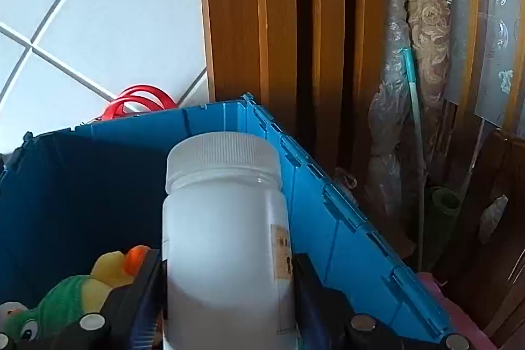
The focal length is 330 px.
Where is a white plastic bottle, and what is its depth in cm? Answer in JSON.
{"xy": [228, 258], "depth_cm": 9.5}
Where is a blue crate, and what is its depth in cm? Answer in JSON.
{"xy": [75, 199], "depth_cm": 58.0}
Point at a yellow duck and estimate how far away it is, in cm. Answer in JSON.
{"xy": [110, 266], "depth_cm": 31.9}
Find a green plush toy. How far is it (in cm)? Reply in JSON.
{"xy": [58, 309], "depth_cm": 24.0}
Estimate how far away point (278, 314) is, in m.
0.09
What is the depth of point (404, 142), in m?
1.01
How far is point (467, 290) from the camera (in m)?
0.77
